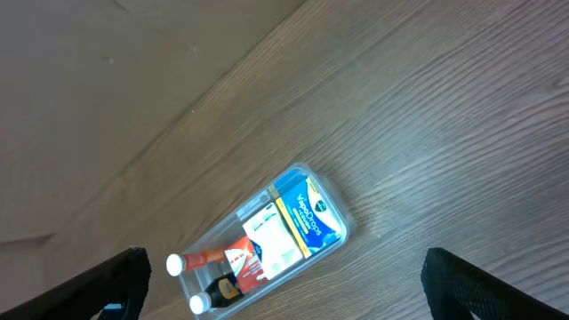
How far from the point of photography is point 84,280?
69mm

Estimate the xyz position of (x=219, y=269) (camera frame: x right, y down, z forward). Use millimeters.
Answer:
(-122, 216, 559)

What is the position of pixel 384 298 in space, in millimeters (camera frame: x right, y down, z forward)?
(158, 215, 443)

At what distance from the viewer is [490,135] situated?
39.9 centimetres

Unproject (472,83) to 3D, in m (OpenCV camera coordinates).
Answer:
(0.277, -0.110, 0.415)

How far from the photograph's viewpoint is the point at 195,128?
67.7 cm

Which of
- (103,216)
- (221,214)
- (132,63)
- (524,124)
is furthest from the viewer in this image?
(103,216)

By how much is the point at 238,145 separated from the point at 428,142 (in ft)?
1.173

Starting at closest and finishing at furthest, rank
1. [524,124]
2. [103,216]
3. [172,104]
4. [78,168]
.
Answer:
[524,124]
[172,104]
[78,168]
[103,216]

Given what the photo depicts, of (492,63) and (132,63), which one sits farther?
(132,63)

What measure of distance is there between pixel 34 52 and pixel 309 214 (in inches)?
19.47

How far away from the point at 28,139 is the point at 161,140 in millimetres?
256

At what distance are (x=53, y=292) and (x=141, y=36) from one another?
1.709ft

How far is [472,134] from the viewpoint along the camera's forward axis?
0.409 m

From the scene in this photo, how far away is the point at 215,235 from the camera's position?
0.554 m

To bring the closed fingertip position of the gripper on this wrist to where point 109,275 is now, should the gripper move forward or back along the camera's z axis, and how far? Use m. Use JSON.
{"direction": "back", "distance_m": 0.019}

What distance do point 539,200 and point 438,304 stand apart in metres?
0.400

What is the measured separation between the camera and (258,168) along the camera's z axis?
22.81 inches

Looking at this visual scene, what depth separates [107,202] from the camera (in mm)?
816

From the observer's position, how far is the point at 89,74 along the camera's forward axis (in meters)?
0.506

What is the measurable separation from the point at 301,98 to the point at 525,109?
33.7 centimetres

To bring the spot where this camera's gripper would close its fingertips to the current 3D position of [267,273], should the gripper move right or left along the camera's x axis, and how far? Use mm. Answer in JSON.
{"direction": "left", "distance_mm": 25}

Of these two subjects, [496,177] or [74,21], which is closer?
[496,177]

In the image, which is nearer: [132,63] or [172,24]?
[172,24]

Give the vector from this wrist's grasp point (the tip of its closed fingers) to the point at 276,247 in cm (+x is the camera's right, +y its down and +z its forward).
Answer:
(-0.8, 11.6, 39.7)

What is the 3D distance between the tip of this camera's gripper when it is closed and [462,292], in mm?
51

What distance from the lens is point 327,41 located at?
53.4cm
